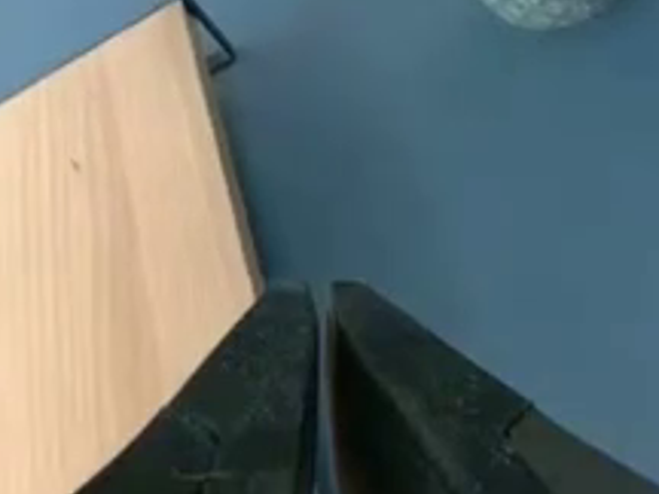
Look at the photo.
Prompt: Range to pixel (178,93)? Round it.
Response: 40 cm.

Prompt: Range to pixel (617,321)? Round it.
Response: 33 cm.

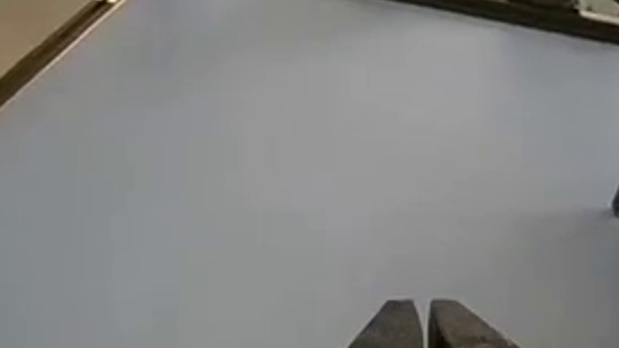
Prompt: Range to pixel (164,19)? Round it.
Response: 65 cm.

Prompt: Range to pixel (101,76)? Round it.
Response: 57 cm.

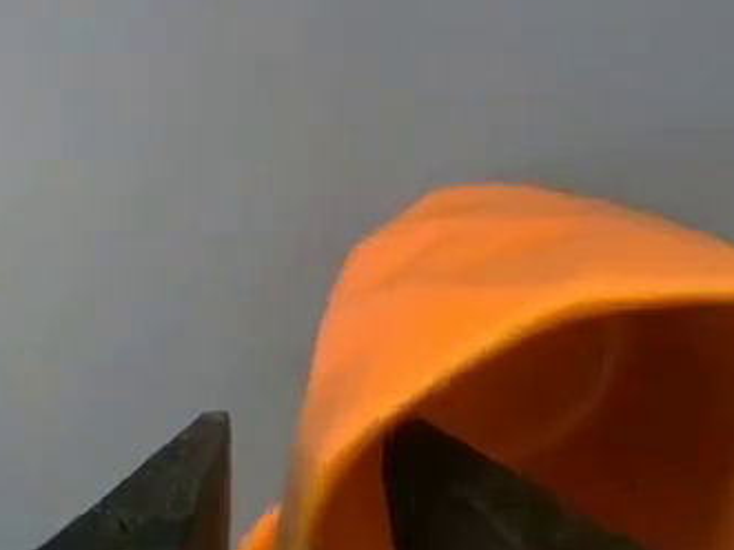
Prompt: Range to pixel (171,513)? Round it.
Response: 7 cm.

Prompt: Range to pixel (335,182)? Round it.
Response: 17 cm.

